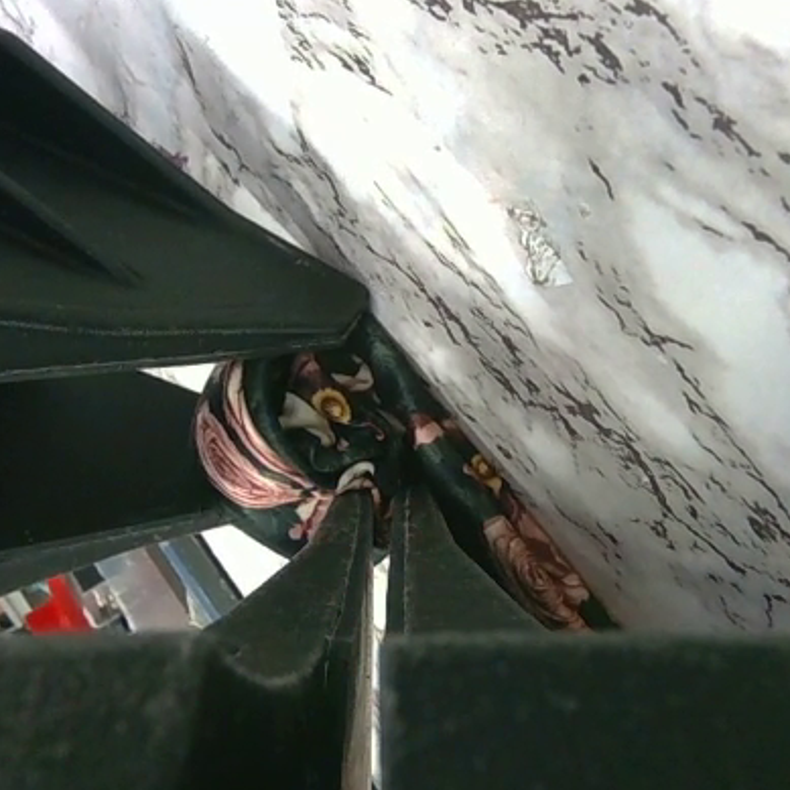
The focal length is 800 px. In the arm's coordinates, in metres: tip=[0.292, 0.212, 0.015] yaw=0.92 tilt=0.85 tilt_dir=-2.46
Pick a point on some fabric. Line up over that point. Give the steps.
Fabric: at (297, 429)
Spot straight below the gripper: (426, 472)
Offset right in the picture ~ -0.010 m
Offset up in the picture ~ 0.018 m
Picture right, in the arm's axes = (cos(yaw), sin(yaw)) = (cos(0.92), sin(0.92)) = (0.606, 0.796)
Picture up, in the arm's axes = (-sin(yaw), cos(yaw)) = (-0.796, 0.606)
Move = offset right * picture right + offset up * picture up = -0.010 * (0.606, 0.796) + 0.018 * (-0.796, 0.606) = (-0.020, 0.003) m
New position = tip + move = (0.292, 0.212) + (-0.020, 0.003) = (0.272, 0.215) m
Length of the move = sqrt((-0.020)**2 + 0.003**2) = 0.02022 m
Lined up before moving (within 0.02 m)? 0.02022 >= 0.02, so no
